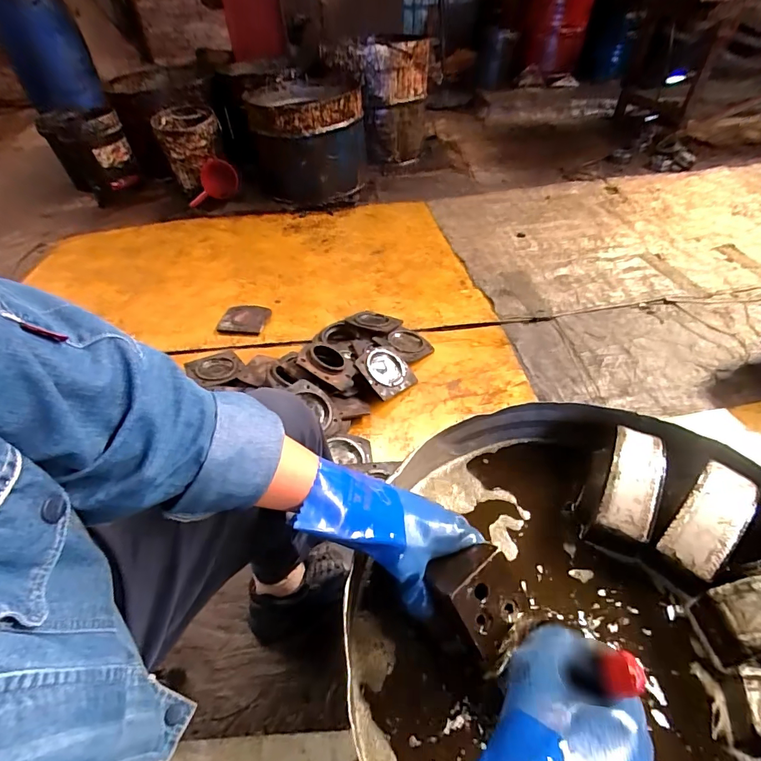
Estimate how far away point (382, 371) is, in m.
1.23
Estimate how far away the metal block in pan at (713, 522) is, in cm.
51.7
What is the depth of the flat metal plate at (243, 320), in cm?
159.4
